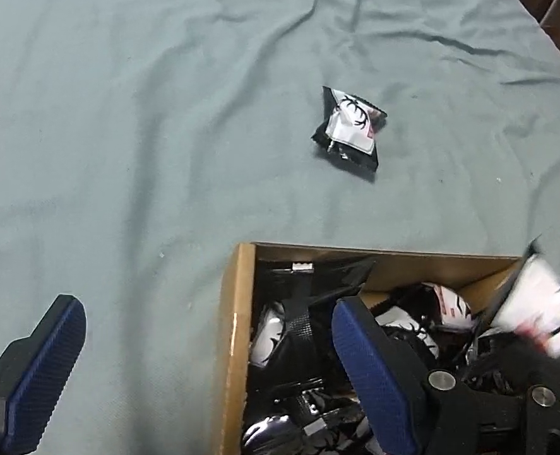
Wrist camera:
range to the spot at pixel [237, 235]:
25.0 cm
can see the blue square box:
no
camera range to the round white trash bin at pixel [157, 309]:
not in this picture
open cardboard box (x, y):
[233, 364]
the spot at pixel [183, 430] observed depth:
19.5 cm
